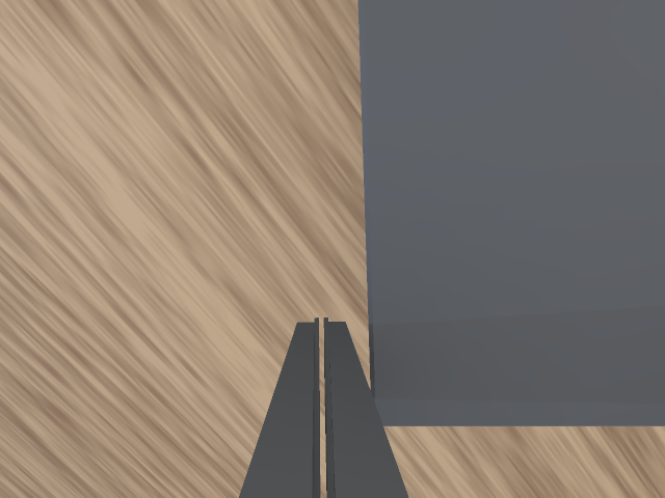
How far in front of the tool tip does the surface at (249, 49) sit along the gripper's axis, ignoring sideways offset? Roughly 44 mm ahead of the tips.
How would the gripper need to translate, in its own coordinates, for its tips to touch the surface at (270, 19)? 10 mm left, 54 mm up and 43 mm forward from the fingertips.
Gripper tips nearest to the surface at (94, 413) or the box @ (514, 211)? The nearer one: the box @ (514, 211).
